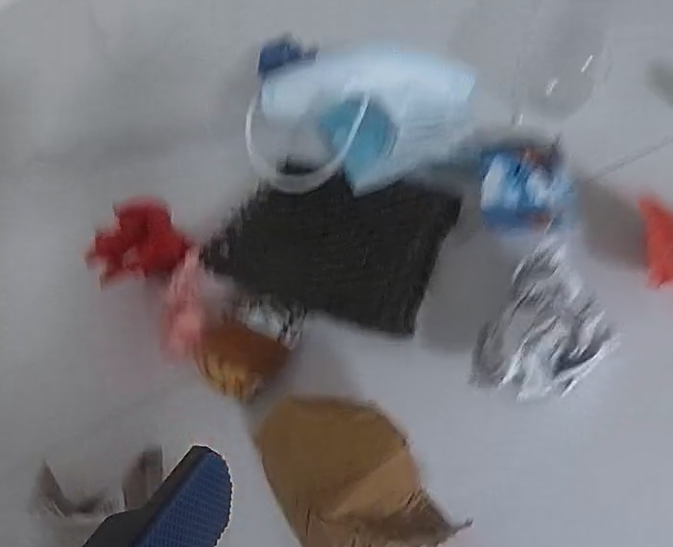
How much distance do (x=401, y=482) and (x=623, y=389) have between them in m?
0.12

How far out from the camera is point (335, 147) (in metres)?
0.38

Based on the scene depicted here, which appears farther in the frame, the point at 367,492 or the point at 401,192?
the point at 401,192

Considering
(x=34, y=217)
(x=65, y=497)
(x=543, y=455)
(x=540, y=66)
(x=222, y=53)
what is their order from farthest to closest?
1. (x=222, y=53)
2. (x=34, y=217)
3. (x=540, y=66)
4. (x=65, y=497)
5. (x=543, y=455)

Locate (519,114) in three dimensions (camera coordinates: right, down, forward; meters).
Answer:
(0.118, -0.107, 0.370)

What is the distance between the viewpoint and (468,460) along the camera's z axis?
0.26 m

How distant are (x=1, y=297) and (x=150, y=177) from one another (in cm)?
15.2

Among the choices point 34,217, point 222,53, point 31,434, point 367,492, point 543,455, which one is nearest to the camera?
point 367,492

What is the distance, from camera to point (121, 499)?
0.29m

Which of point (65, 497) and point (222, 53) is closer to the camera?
point (65, 497)

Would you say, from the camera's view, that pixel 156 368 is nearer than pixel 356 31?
Yes

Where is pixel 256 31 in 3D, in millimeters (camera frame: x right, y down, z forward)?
(-81, -218, 509)

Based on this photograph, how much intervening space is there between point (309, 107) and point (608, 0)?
0.977ft

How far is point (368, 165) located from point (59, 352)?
235 mm

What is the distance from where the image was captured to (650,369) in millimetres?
257

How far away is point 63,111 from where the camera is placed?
530mm

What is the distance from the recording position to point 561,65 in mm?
388

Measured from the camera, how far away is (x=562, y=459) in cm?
24.7

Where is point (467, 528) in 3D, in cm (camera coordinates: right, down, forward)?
(5.4, 11.4, 24.2)

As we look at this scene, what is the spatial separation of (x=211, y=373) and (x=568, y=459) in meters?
0.18

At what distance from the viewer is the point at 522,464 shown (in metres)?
0.25

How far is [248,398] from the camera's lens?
308 mm

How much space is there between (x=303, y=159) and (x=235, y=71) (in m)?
0.14
